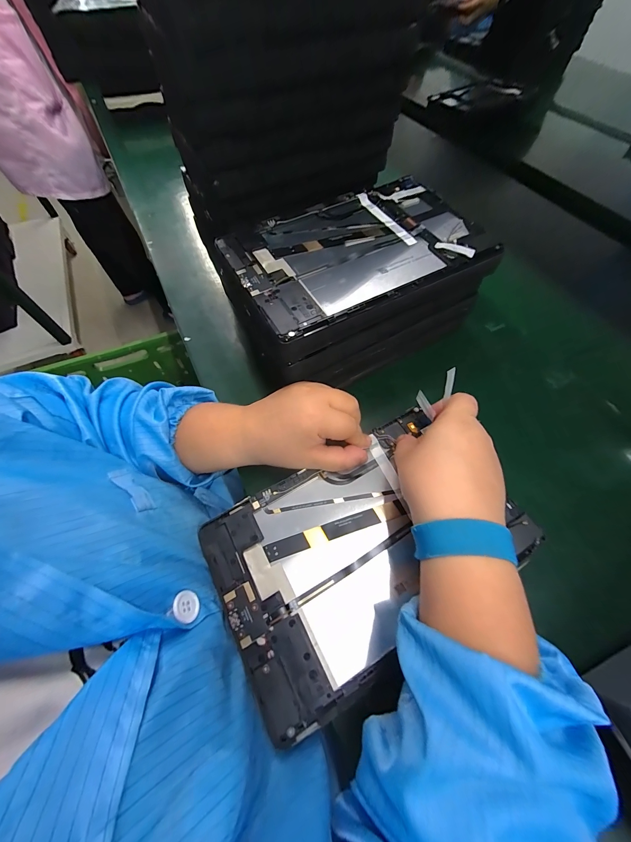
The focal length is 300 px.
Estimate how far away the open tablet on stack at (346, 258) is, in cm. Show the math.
Edge pixels: (247, 293), (463, 217)
Actual size: about 22.1 cm
Size in the image = sqrt((463 - 247)^2 + (293 - 217)^2) = 229 px
Depth = focal length * actual size / size in the image = 300 * 22.1 / 229 = 29.0 cm
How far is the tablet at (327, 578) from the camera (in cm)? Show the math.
Edge pixels: (201, 546), (430, 420)
Actual size: about 20.9 cm
Size in the image = sqrt((430 - 201)^2 + (546 - 420)^2) = 261 px
Depth = focal length * actual size / size in the image = 300 * 20.9 / 261 = 24.0 cm
